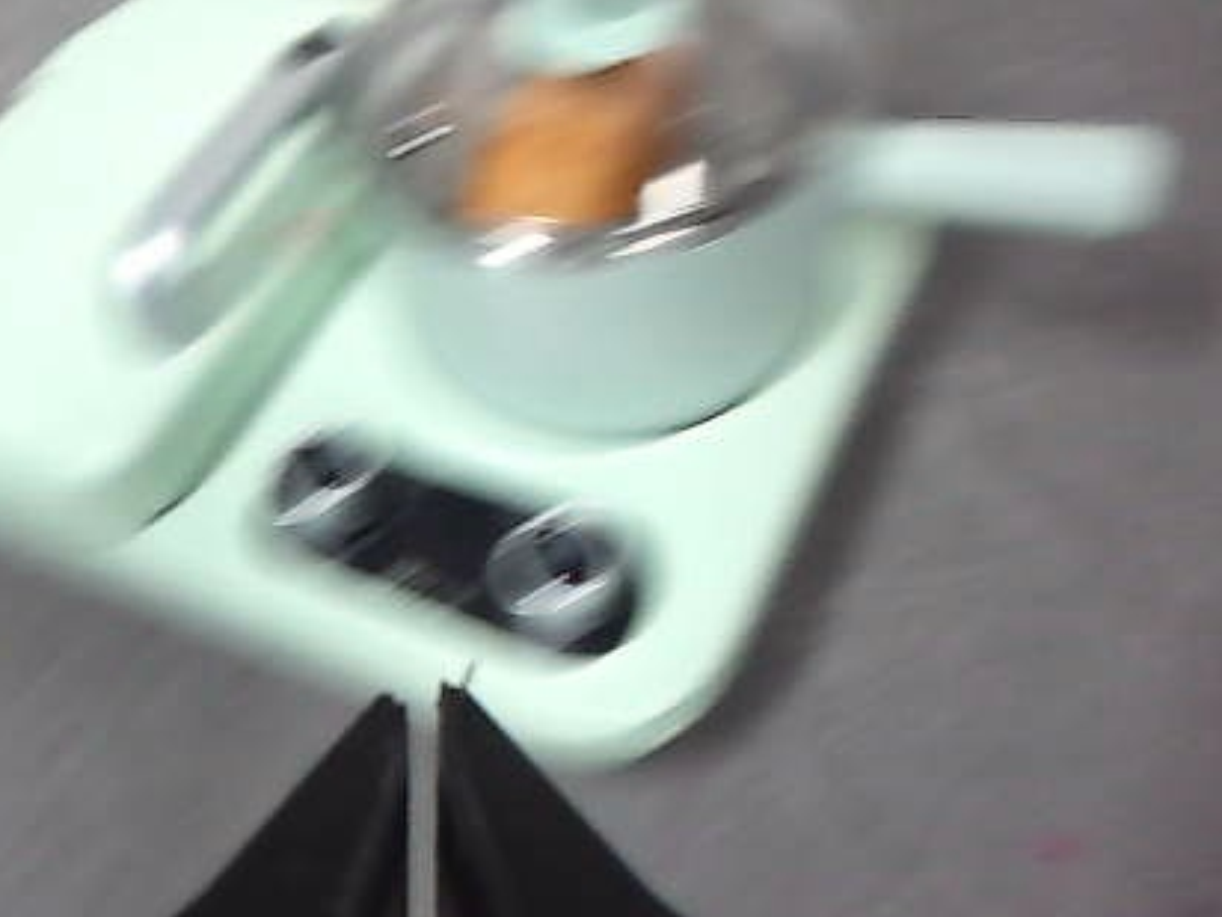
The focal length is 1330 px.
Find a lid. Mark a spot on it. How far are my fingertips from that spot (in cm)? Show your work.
Where the fingertips would meet: at (426, 738), depth ≈ 12.3 cm
Lid: at (606, 81), depth ≈ 40.7 cm
Forward = object depth - fingertip depth = 40.7 - 12.3 = 28.4 cm
Right of the fingertips ≈ 5.7 cm
Down from the fingertips ≈ -13.2 cm
Total distance = sqrt(forward^2 + right^2 + down^2) = sqrt(28.4^2 + 5.7^2 + (-13.2)^2) = 31.8 cm
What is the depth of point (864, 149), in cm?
40.0
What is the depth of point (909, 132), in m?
0.402
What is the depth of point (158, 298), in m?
0.430
